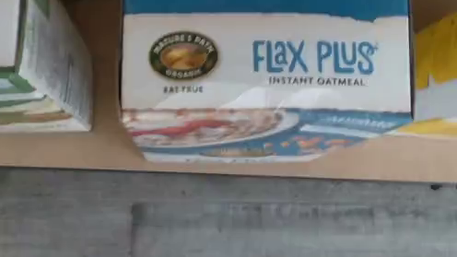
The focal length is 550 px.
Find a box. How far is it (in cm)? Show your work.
Pixel: (245, 68)
Edge pixels: (122, 69), (410, 69)
Span in pixels = 410 − 122 = 288 px
Real span ≈ 12.2 cm
Depth = focal length × real span / span in pixels = 550 × 12.2 / 288 = 23.3 cm
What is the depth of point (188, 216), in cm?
50.9
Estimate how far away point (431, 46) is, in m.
0.322
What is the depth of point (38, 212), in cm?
51.5
